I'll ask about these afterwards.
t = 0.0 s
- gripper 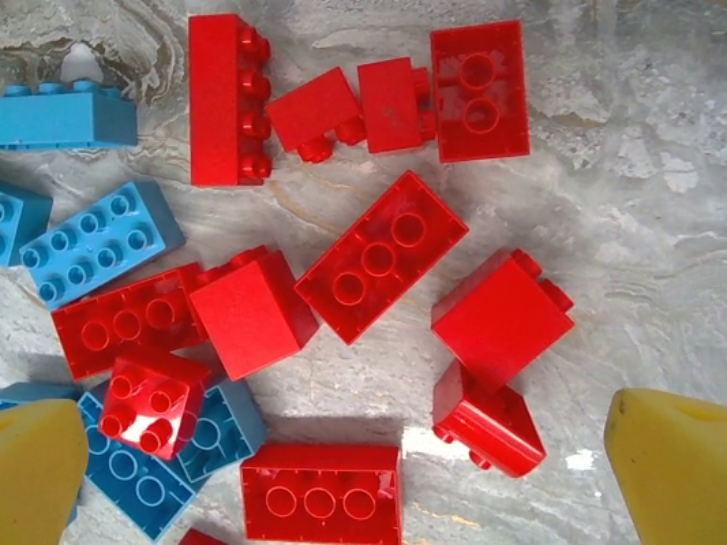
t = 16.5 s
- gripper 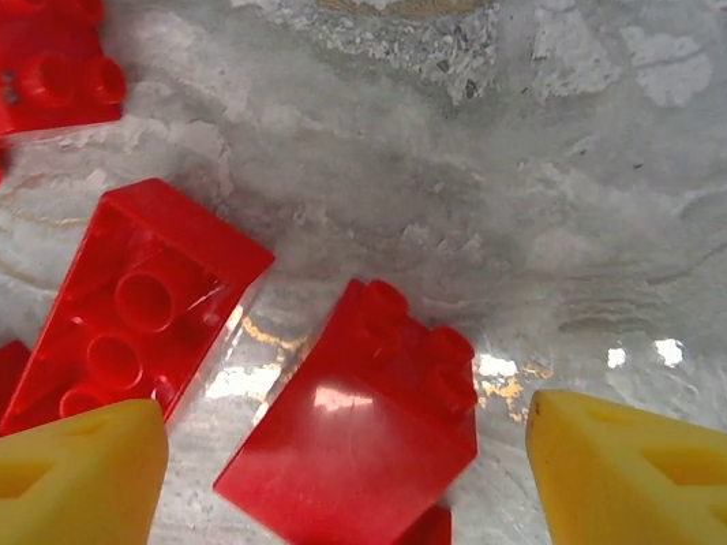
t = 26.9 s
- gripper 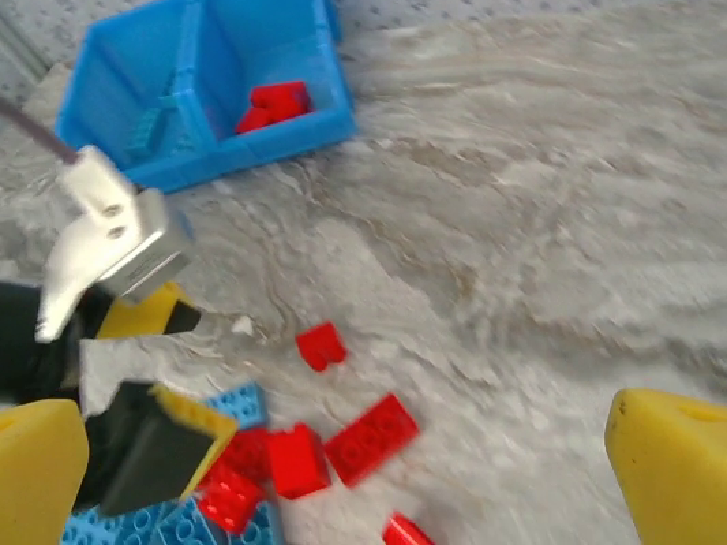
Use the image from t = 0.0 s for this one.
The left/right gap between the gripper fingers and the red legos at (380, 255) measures 1.4cm right.
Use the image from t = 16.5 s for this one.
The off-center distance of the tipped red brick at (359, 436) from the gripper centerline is 0.2cm right.
